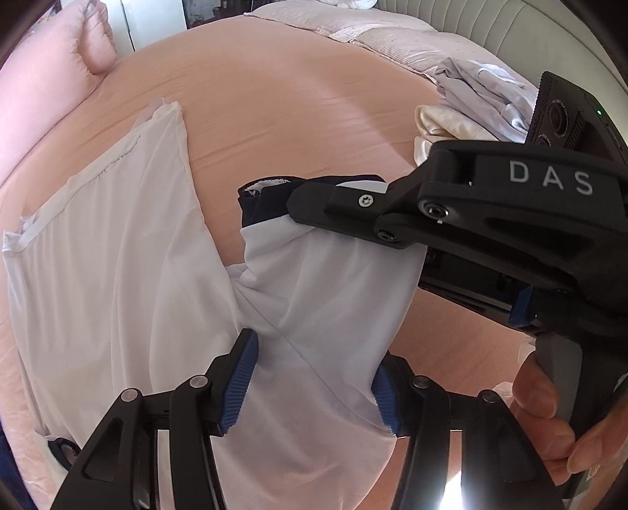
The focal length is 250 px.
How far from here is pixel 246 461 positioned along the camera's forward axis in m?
0.106

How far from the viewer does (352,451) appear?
0.115m

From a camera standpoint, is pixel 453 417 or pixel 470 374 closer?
pixel 453 417

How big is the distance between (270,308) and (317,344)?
0.102 feet

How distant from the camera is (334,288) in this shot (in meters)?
0.105

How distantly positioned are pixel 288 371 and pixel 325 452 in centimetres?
6.2

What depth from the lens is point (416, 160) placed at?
22.3 centimetres

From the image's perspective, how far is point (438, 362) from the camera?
0.149 metres

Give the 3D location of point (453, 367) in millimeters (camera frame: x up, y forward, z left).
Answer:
(-81, 147, -104)

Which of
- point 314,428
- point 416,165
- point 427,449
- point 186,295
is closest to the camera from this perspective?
point 427,449

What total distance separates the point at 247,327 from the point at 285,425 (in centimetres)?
6.5

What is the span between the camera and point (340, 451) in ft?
0.378

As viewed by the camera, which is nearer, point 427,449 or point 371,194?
point 427,449

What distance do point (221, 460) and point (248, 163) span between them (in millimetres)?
244

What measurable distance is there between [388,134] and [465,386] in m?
0.266

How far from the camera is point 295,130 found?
0.246 meters

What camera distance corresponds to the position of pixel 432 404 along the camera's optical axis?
6.1 cm

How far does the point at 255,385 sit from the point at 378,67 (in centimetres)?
52.8

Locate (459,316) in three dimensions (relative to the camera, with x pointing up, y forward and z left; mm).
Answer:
(-46, 165, -114)

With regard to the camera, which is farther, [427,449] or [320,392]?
[320,392]

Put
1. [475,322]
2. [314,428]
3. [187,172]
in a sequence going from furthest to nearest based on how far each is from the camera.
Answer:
1. [187,172]
2. [475,322]
3. [314,428]

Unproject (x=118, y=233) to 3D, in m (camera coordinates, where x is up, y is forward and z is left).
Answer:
(0.024, 0.176, 0.182)

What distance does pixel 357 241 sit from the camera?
0.327 ft
